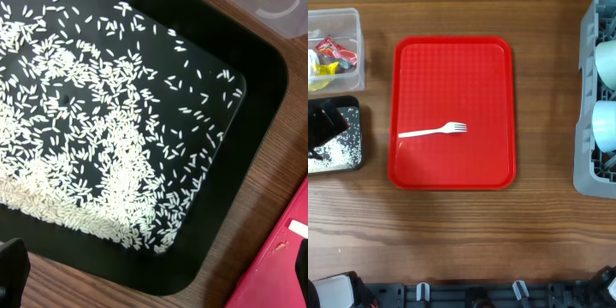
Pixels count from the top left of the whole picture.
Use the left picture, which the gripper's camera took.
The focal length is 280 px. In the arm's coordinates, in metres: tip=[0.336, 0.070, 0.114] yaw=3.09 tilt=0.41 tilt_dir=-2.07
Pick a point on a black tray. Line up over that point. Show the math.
Black tray: at (267, 78)
Spot straight below the gripper: (133, 185)
Gap right in the picture: about 0.095 m
Gap up in the picture: about 0.081 m
Picture right, in the arm's axes = (cos(yaw), sin(yaw)) = (cos(3.09), sin(3.09)) = (-0.999, 0.052)
Picture up, in the arm's axes = (-sin(yaw), cos(yaw)) = (-0.052, -0.999)
Move = gap right * picture right + gap up * picture up = 0.095 * (-0.999, 0.052) + 0.081 * (-0.052, -0.999) = (-0.099, -0.076) m
Target = tip + move = (0.336, 0.070) + (-0.099, -0.076) = (0.237, -0.006) m
Length of the move = sqrt((-0.099)^2 + (-0.076)^2) = 0.125 m
Lined up to begin with (within 0.02 m)? 0.125 >= 0.02, so no
